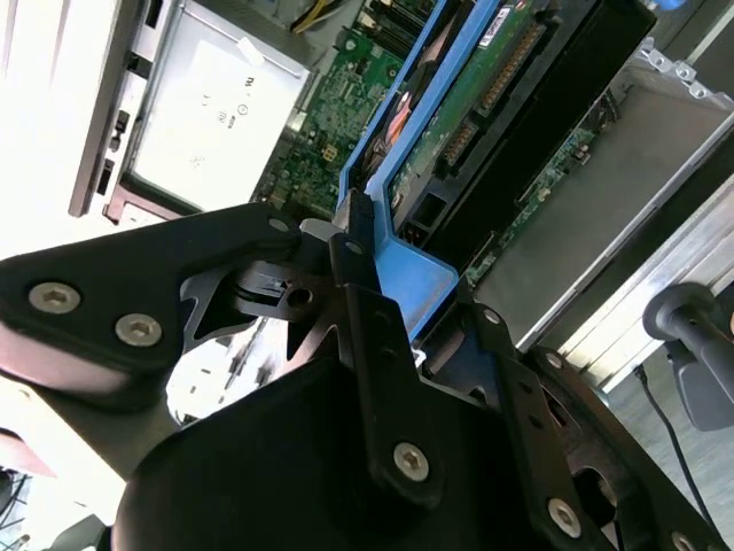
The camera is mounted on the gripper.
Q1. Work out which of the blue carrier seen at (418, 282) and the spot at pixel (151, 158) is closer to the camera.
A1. The blue carrier seen at (418, 282)

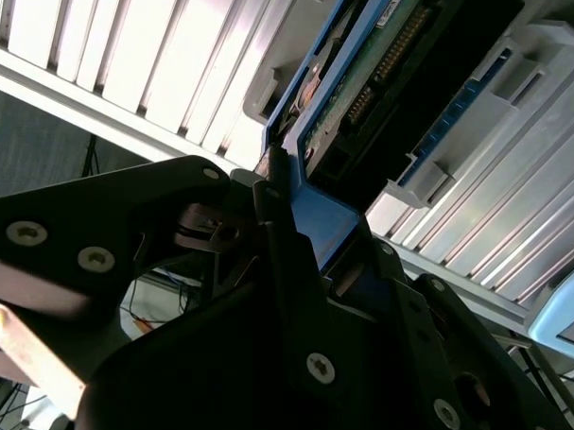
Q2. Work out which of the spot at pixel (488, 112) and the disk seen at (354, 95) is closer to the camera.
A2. The disk seen at (354, 95)

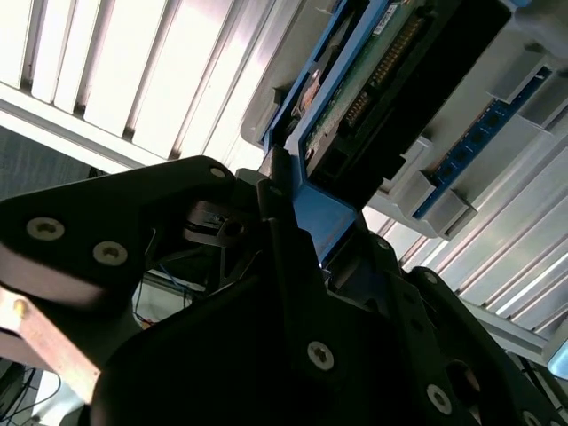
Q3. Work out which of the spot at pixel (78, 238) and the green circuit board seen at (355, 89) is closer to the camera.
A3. The spot at pixel (78, 238)

